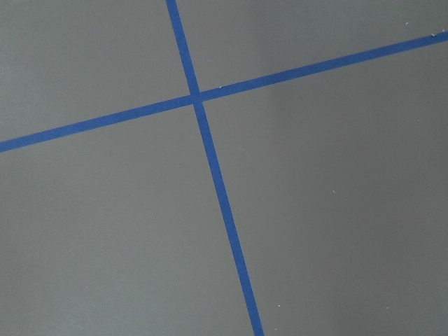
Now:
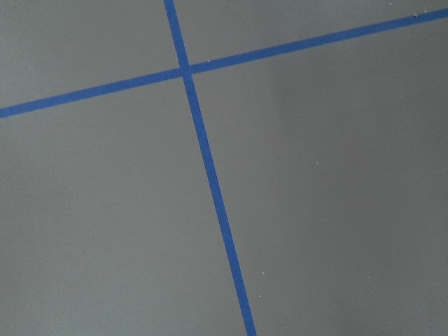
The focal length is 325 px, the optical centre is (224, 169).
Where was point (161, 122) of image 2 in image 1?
[172, 151]
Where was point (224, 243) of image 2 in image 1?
[238, 274]
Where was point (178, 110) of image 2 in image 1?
[189, 139]
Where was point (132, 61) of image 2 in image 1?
[141, 89]
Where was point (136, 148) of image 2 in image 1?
[147, 178]
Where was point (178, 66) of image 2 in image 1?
[188, 94]
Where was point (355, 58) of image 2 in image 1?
[371, 81]
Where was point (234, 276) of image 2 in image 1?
[249, 308]
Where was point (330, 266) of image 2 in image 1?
[347, 295]
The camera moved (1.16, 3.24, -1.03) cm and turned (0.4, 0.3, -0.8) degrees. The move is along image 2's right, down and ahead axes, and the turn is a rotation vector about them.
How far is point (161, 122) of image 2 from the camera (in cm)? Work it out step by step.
Match in image 1: (172, 151)
Lens distortion: small
Without the rotation = (172, 151) rotated by (-0.4, -0.3, 0.8) degrees = (171, 153)
Shift in y = 153 - 122 = 31 px
Pixels from centre = 153 - 169 = -16 px
Depth = (focal length * move down - pixels from centre * move ahead) / shift = (325 * 3.24 - (-16) * (-1.03)) / 31 = (1053 - 16.48) / 31 = 1036.52 / 31 = 33.4 cm
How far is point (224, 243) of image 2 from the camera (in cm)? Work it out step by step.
Match in image 1: (238, 274)
Lens distortion: small
Without the rotation = (238, 274) rotated by (-0.4, -0.3, 0.8) degrees = (235, 277)
Shift in y = 277 - 243 = 34 px
Pixels from centre = 277 - 169 = 108 px
Depth = (focal length * move down - pixels from centre * move ahead) / shift = (325 * 3.24 - 108 * (-1.03)) / 34 = (1053 - (-111.24)) / 34 = 1164.24 / 34 = 34.2 cm
